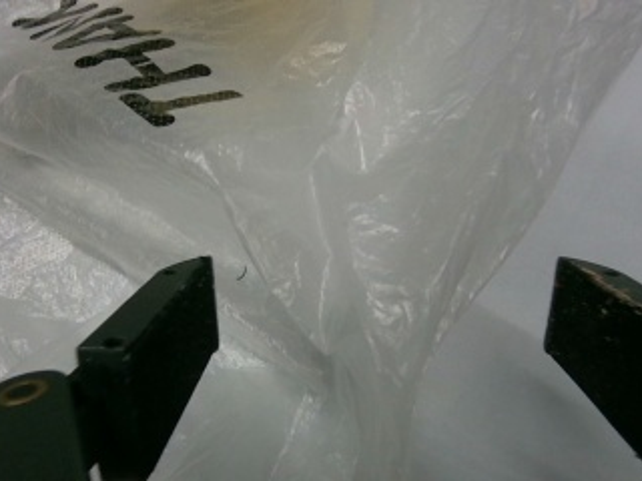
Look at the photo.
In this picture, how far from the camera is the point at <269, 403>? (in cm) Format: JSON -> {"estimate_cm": 11.4}
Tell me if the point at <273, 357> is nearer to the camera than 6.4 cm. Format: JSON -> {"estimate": false}
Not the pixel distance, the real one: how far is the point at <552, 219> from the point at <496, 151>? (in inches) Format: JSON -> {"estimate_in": 1.2}
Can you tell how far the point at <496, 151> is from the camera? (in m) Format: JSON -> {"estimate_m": 0.143}
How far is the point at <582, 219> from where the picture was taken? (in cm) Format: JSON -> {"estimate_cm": 12.8}
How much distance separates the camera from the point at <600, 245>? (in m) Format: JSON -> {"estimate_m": 0.123}
